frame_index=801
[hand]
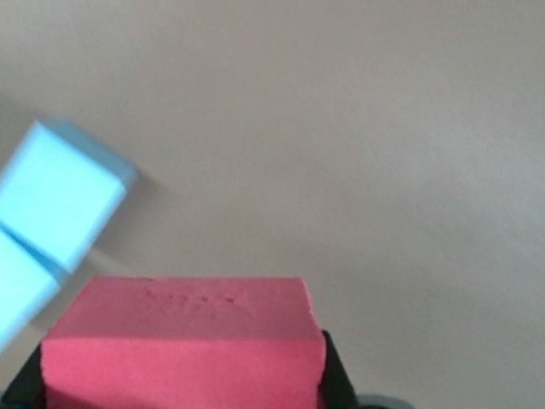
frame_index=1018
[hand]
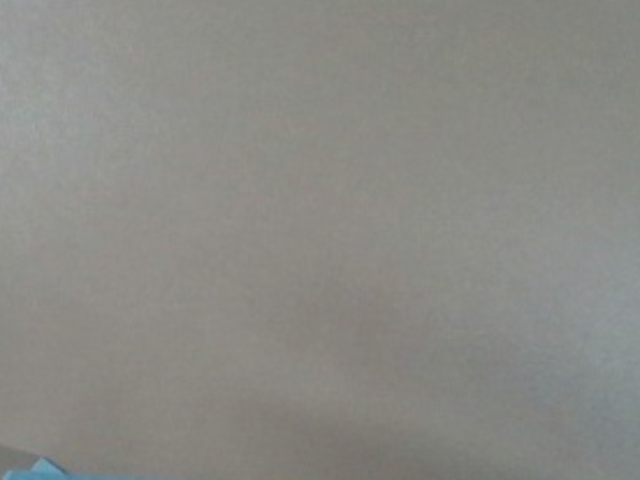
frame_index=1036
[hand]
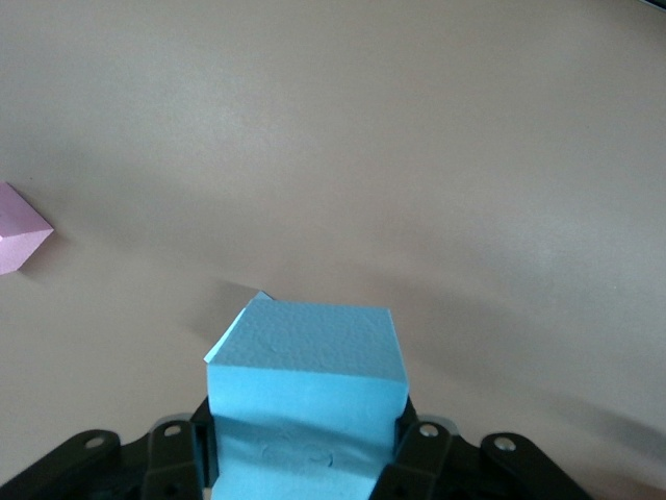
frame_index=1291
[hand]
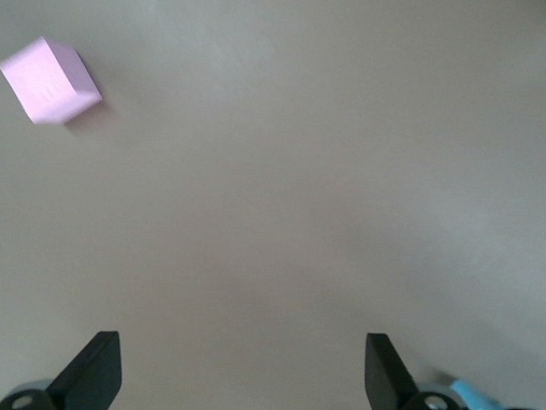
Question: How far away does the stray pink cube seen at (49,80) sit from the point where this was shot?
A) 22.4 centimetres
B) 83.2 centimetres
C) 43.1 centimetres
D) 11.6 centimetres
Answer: C) 43.1 centimetres

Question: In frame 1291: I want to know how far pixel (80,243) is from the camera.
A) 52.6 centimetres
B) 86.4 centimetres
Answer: A) 52.6 centimetres

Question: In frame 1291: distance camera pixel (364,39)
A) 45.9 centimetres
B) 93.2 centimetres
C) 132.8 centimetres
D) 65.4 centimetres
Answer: A) 45.9 centimetres

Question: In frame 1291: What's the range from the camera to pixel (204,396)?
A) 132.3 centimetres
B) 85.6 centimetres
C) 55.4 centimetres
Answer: C) 55.4 centimetres

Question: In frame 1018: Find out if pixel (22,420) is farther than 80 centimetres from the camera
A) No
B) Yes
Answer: A) No

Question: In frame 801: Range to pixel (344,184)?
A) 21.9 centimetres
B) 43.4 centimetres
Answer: B) 43.4 centimetres

